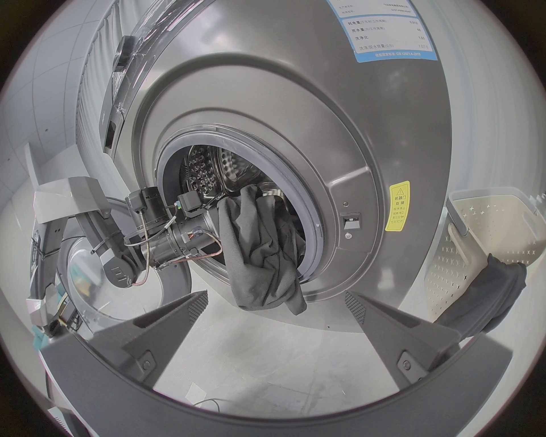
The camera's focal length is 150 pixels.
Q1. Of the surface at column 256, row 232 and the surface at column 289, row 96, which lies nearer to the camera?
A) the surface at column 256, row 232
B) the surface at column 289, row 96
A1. B) the surface at column 289, row 96

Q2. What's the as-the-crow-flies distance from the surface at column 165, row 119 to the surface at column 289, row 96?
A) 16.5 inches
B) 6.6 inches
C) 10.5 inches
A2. B) 6.6 inches

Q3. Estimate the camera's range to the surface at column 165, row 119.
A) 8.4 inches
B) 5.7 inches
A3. B) 5.7 inches

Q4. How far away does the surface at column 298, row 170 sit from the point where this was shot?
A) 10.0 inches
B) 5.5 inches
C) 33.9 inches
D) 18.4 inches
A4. B) 5.5 inches

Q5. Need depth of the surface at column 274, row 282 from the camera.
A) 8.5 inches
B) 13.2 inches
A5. A) 8.5 inches

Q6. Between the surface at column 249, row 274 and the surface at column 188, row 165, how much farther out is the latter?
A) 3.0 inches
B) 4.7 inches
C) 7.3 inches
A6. A) 3.0 inches

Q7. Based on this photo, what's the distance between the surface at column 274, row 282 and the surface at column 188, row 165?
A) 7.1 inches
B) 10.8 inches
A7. B) 10.8 inches

